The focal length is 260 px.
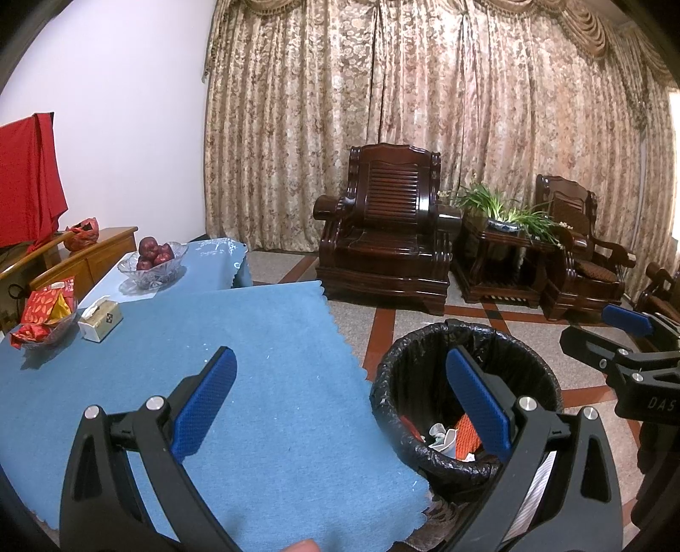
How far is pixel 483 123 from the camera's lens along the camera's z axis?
5.314 feet

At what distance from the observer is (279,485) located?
236mm

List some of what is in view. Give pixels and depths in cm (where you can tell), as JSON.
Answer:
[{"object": "trash bin", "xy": [425, 361], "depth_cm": 48.4}, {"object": "potted plant", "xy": [502, 212], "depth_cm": 150.2}, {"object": "dark wooden armchair", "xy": [387, 225], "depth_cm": 192.0}, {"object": "blue tablecloth", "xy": [255, 361], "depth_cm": 44.1}, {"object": "tissue box", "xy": [101, 319]}]

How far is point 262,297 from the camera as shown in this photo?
635mm

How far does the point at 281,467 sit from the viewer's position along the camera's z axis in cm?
26.1

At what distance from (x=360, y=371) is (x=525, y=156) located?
7.447 feet

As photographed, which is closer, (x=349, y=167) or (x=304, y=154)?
(x=349, y=167)

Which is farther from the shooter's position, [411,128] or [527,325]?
[411,128]

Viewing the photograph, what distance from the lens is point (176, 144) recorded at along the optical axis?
1806 mm

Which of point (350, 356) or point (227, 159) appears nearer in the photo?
point (350, 356)

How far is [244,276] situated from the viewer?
1.239 meters

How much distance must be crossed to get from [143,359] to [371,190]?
1.835 metres

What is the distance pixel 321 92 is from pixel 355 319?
1910 mm

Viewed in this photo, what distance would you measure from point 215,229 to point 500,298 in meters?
2.734

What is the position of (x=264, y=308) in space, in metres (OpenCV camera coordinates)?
(-0.183, 0.070, 0.601)

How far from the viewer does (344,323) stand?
142.0 centimetres

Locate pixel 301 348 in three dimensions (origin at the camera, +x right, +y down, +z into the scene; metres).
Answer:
(-0.077, 0.133, 0.484)

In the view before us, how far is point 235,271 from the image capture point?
1067mm
